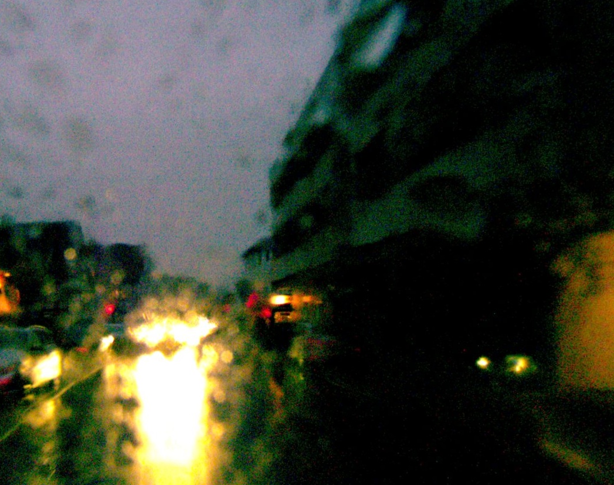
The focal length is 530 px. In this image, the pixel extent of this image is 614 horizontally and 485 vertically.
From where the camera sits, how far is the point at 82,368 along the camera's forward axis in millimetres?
16293

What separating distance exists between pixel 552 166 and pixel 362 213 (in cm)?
866

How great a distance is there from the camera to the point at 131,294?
6368 centimetres

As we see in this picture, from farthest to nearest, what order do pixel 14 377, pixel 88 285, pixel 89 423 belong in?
pixel 88 285 → pixel 14 377 → pixel 89 423

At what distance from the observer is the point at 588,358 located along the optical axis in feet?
38.9

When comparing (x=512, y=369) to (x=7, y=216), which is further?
(x=7, y=216)

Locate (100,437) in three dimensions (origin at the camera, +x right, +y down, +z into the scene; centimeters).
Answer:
(-284, 271, 681)

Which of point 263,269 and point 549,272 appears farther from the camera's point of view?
point 263,269

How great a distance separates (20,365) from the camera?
8763mm

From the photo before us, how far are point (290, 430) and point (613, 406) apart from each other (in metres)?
6.50

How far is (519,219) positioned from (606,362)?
12.5 feet

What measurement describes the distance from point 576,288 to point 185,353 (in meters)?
17.2

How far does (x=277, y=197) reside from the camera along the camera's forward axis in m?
36.8

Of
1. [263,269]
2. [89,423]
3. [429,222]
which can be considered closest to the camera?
[89,423]

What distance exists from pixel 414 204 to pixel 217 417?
7344 millimetres

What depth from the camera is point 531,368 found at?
12017 mm

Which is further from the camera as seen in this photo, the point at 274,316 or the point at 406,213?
the point at 274,316

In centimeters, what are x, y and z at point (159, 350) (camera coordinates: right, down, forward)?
(-772, 559, 2709)

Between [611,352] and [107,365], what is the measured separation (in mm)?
13897

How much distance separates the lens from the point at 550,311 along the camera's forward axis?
12127mm

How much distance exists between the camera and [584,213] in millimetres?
9270

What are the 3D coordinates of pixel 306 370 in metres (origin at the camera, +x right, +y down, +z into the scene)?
(-0.12, 4.11, 17.75)

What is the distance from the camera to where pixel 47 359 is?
10.3 m
